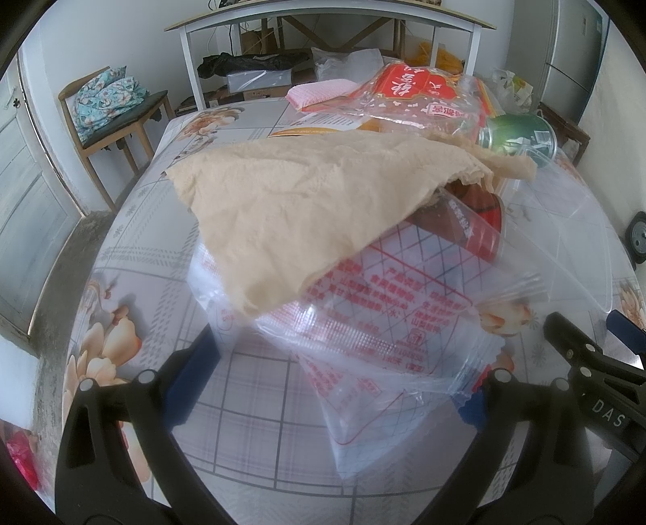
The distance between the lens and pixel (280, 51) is 128 cm.
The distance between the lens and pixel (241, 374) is 10 cm.
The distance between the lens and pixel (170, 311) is 12 cm.
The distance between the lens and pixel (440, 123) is 12 cm.
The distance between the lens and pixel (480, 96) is 14 cm.
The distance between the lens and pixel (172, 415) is 6 cm.
